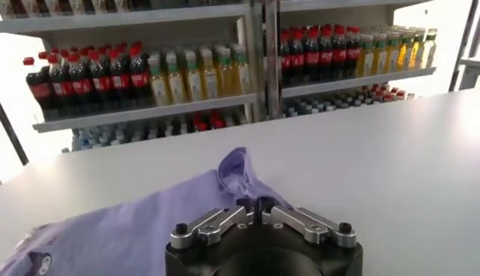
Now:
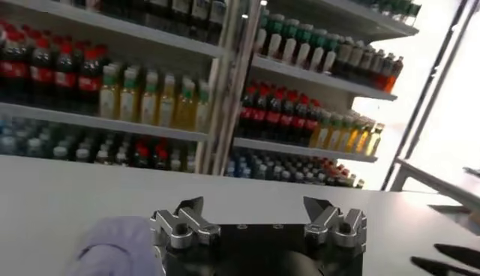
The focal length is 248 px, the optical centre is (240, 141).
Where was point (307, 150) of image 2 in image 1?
[355, 81]
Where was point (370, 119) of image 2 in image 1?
[418, 28]
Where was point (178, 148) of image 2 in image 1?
[230, 116]
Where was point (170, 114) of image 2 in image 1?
[216, 85]
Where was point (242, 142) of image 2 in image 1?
[289, 93]
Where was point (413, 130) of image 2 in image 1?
[475, 22]
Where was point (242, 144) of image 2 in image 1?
[289, 94]
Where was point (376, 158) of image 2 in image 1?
[434, 68]
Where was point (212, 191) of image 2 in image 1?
[285, 132]
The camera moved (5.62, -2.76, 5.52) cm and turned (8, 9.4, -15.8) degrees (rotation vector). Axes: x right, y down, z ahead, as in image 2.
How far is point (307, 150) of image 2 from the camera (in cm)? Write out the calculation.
In image 1: (355, 81)
Lens distortion: small
Corrected for the turn = (355, 81) rotated by (-8, -9.4, 15.8) degrees = (314, 144)
Shift in x = 314 - 307 = 7 px, too small to triangulate
Depth by eye: about 123.4 cm
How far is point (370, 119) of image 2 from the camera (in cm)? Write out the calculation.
In image 1: (418, 28)
Lens distortion: small
Corrected for the turn = (418, 28) rotated by (-8, -9.4, 15.8) degrees = (373, 116)
Shift in x = 373 - 370 = 3 px, too small to triangulate
Depth by eye: about 141.5 cm
